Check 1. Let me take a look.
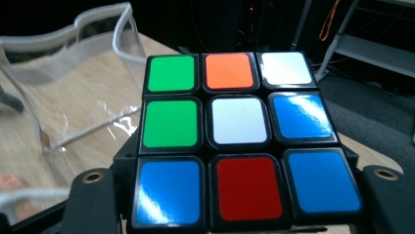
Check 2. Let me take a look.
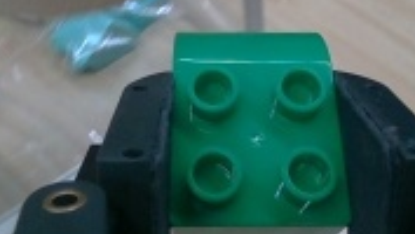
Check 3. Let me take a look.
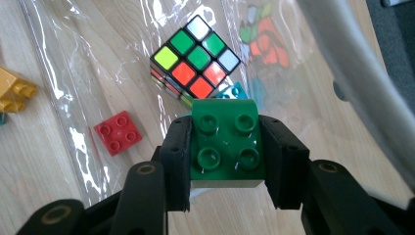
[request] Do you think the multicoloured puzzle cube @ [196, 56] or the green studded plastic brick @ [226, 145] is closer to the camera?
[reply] the green studded plastic brick
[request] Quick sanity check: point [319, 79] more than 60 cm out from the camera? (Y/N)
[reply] N
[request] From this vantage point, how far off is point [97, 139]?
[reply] 21 cm
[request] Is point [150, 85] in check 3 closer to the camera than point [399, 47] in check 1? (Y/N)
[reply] Y
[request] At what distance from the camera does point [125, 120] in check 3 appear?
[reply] 19 cm
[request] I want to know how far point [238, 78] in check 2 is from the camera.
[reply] 10 cm
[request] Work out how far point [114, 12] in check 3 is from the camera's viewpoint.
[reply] 21 cm
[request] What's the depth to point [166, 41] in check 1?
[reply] 177 cm
